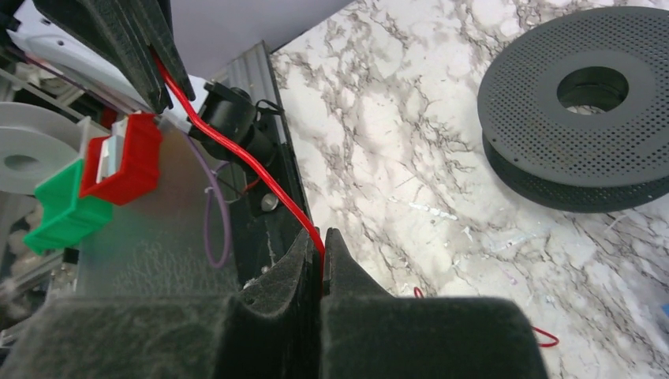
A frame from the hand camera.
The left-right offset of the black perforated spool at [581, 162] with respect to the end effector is 218 mm to the right.
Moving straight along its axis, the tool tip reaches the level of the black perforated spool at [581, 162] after 126 mm.
